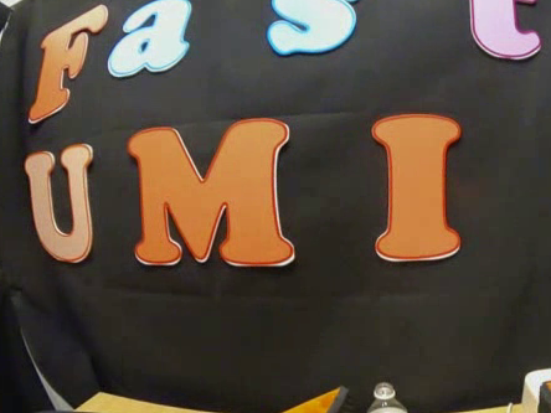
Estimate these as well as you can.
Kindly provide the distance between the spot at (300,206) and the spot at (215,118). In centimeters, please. I'd say 27.7cm.
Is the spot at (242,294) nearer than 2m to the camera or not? Yes.
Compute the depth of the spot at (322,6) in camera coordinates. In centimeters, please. Maybe 77.2cm.
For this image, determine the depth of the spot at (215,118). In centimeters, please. It's about 81.9cm away.
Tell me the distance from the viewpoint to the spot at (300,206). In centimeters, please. The camera is 77.6cm from the spot at (300,206).
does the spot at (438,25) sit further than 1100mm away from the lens No.
